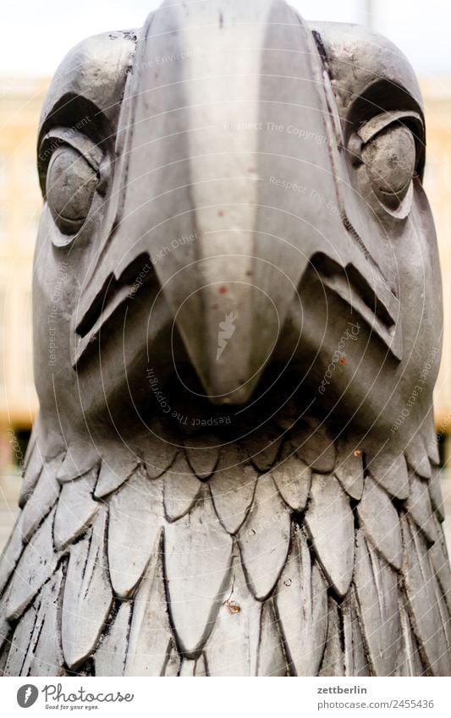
Range to the carved feather seen at (x=196, y=573) in meters? A rough figure will do. Answer in a sentence.
Looking through the camera, the carved feather seen at (x=196, y=573) is about 1.3 m away.
Can you estimate how far the surface at (x=234, y=590) is from the surface at (x=337, y=452) in meters? A rough figure will do. Answer in a sentence.
The vector from the surface at (x=337, y=452) to the surface at (x=234, y=590) has a length of 0.2 m.
what is distance of the surface at (x=207, y=352) to the camera
Report lengths in meters. A rough figure will do. Answer in a sentence.
The surface at (x=207, y=352) appears at a camera distance of 1.2 m.
I want to know how far the surface at (x=177, y=376) is from the camera. Report lengths in meters. A rough figure will do. Answer in a sentence.
Along the camera's viewing axis, the surface at (x=177, y=376) is 1.3 m out.
Between the surface at (x=207, y=352) and the carved feather seen at (x=196, y=573), how far is it in meters? A rough figure will do. Answer in a sentence.
A straight line from the carved feather seen at (x=196, y=573) to the surface at (x=207, y=352) would be 0.3 m long.
i need the depth for the surface at (x=234, y=590)
Report lengths in meters. A rough figure will do. Answer in a sentence.
Judging by eye, the surface at (x=234, y=590) is 1.3 m from the camera.
depth from camera for the surface at (x=337, y=452)
Report lengths in meters. A rough figure will do. Answer in a sentence.
The range from the camera to the surface at (x=337, y=452) is 1.4 m.
